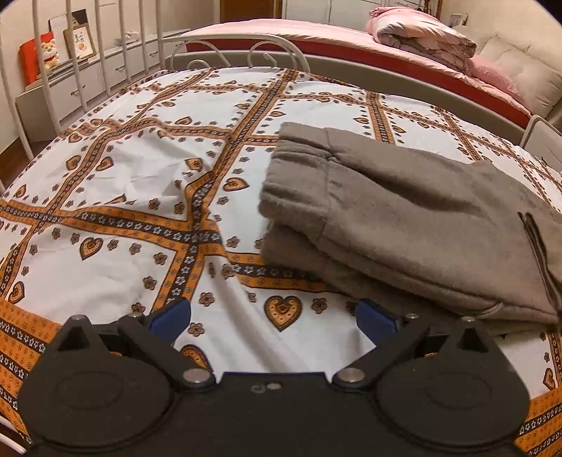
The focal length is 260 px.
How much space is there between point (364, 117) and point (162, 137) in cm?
30.5

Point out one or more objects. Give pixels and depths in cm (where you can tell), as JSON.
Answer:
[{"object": "grey-brown pants", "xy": [404, 211], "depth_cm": 19.4}, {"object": "patterned bedsheet", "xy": [123, 182], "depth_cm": 24.6}, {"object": "folded quilt", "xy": [422, 39], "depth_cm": 83.8}, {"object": "low cabinet", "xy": [71, 91]}]

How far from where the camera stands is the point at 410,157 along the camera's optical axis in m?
0.249

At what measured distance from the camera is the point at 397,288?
0.526 feet

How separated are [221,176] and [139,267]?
13.1cm

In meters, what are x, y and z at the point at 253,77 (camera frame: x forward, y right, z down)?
(0.490, -0.048, -0.350)

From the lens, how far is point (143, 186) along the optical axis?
23.9 centimetres

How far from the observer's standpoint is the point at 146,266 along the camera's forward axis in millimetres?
191

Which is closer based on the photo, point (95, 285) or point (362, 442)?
point (362, 442)

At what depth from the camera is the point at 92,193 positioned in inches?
9.21

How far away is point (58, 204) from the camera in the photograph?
0.726 ft

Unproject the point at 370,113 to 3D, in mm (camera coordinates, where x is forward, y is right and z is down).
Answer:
(394, 163, -217)

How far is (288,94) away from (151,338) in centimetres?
47.2

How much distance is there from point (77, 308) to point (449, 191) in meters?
0.351

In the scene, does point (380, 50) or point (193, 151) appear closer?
point (193, 151)

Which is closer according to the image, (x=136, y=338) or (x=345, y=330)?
(x=136, y=338)

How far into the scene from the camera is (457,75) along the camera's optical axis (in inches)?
31.63

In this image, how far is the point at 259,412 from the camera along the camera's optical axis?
0.048 metres
